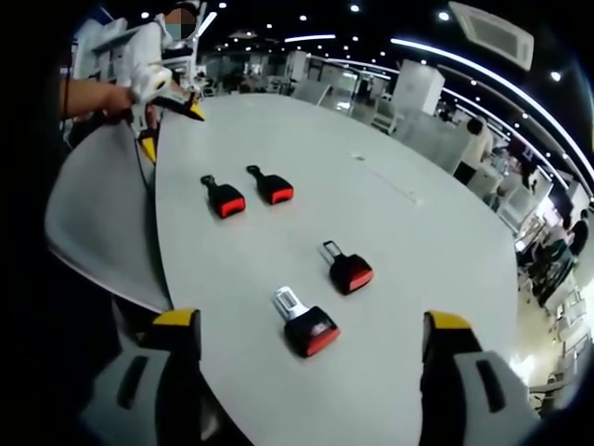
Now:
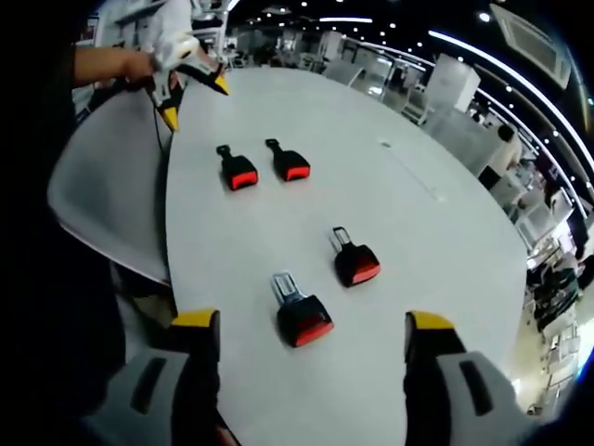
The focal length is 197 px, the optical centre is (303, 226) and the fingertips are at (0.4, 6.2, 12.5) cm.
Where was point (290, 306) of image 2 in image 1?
[294, 319]
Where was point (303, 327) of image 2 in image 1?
[311, 337]
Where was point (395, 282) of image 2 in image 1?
[390, 285]
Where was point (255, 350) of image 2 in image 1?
[267, 365]
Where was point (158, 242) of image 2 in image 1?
[157, 279]
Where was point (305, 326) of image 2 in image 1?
[313, 336]
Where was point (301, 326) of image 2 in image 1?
[309, 337]
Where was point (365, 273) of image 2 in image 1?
[359, 280]
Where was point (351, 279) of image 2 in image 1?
[347, 287]
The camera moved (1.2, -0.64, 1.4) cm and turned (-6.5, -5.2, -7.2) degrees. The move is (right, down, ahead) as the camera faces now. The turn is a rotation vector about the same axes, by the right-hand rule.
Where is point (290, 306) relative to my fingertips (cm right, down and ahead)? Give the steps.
Same point in image 1: (294, 319)
Lens distortion: too large to triangulate
Depth ≈ 19.5 cm
Right of the camera ≈ -1.5 cm
Down from the camera ≈ 8.3 cm
Offset = (right, down, depth) − fingertips = (-1.5, 8.3, 19.5) − (0.4, 6.2, 12.5) = (-1.9, 2.1, 7.0) cm
Between the fingers? no
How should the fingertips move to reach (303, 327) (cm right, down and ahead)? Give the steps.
Same point in image 1: (311, 337)
Lens distortion: too large to triangulate
Depth ≈ 18.0 cm
Right of the camera ≈ 0.0 cm
Down from the camera ≈ 10.1 cm
Offset = (right, down, depth) − fingertips = (0.0, 10.1, 18.0) − (0.4, 6.2, 12.5) = (-0.4, 3.9, 5.5) cm
Between the fingers? no
